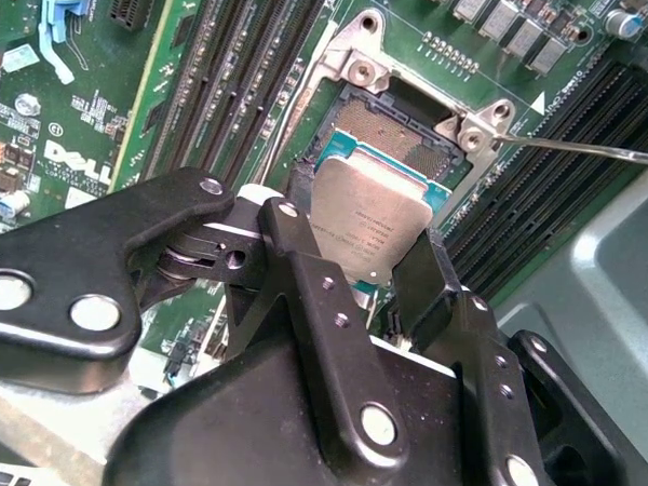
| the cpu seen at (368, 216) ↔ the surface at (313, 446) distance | 10 cm |
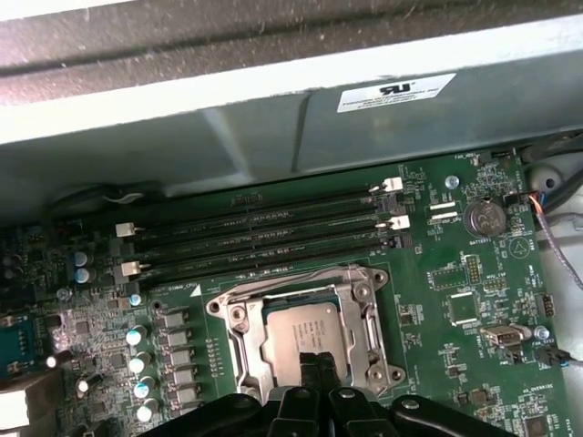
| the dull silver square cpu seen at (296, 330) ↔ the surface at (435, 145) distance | 12 cm |
